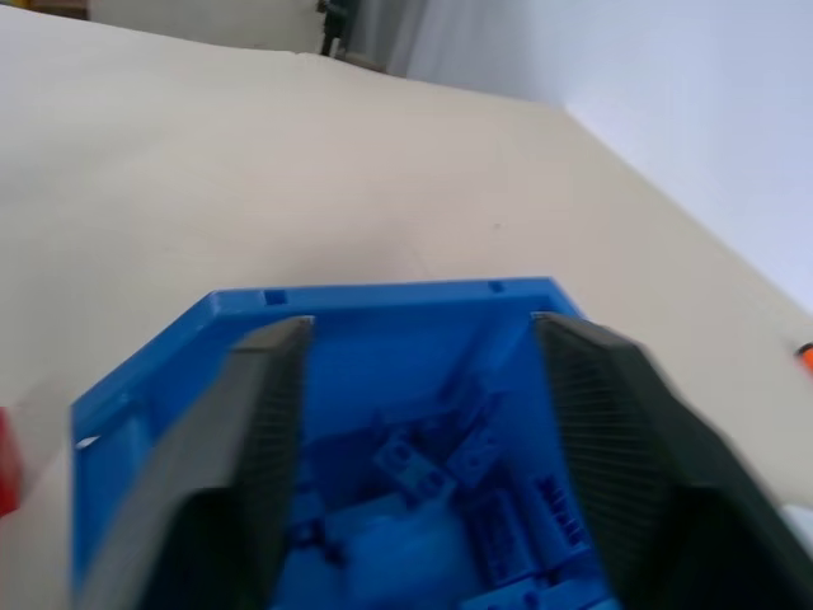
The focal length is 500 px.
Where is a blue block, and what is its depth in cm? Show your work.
Location: (501, 539)
Edges: (478, 548), (524, 529)
Size in the image = sqrt((524 - 478)^2 + (548 - 529)^2) = 50 px
Physical size ≈ 2.0 cm
Distance from the camera = focal length * physical size / size in the image = 500 * 2.0 / 50 = 20.0 cm
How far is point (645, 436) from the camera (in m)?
0.07
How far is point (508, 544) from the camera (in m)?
0.20
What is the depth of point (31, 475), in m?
0.17
